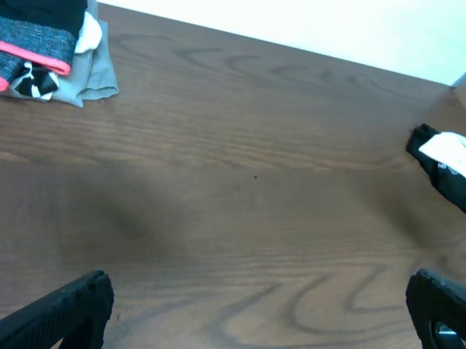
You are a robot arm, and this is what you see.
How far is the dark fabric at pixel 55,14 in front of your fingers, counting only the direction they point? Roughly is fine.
Roughly 33 centimetres

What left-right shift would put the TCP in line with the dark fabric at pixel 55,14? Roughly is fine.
Left by 24 centimetres

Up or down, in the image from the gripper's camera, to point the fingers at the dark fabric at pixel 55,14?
Up

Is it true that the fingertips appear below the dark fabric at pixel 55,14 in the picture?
Yes

